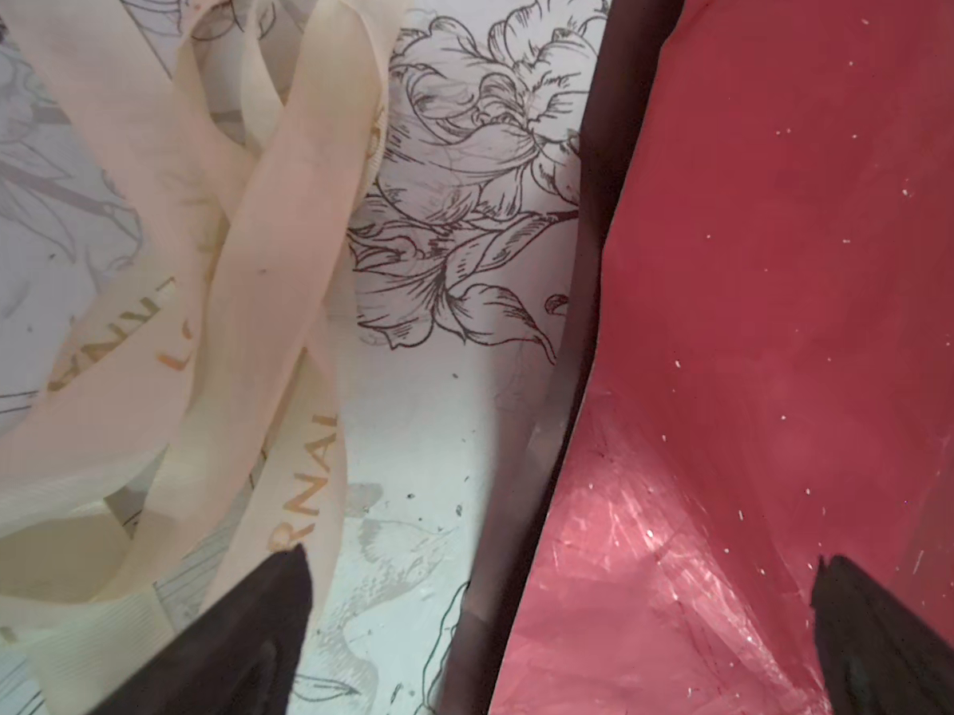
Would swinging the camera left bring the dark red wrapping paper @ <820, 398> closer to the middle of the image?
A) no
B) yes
A

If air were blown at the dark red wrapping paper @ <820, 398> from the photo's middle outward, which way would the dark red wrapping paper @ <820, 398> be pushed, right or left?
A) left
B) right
B

